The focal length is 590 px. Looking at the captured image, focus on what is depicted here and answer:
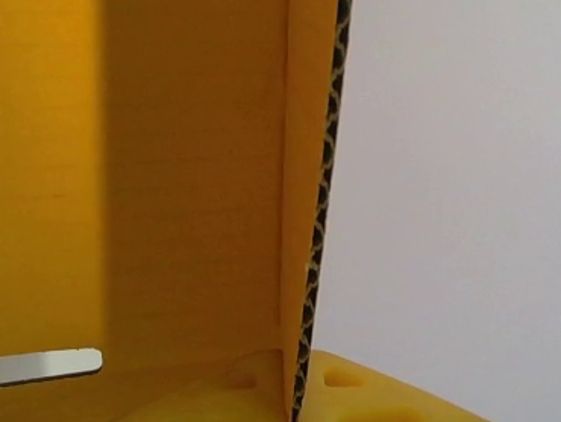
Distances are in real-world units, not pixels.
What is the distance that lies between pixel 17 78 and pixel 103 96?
1.3cm

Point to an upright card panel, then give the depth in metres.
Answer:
(17, 96), 0.090 metres

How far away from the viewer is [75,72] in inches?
3.55

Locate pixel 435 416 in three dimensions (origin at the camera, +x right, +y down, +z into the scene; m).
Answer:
(0.018, 0.024, 0.073)

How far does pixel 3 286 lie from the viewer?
0.100m

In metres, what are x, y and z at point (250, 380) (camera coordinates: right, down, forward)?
(-0.004, 0.023, 0.083)

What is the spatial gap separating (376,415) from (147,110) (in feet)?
0.185

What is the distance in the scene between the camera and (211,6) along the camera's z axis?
0.299 feet

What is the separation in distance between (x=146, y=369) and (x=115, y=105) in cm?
5.0

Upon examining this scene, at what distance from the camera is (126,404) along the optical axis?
114mm

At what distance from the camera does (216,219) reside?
10.4 cm

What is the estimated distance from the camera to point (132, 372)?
112mm

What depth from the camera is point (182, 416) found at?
0.074m

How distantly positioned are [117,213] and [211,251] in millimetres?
18

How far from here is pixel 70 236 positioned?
0.100 meters
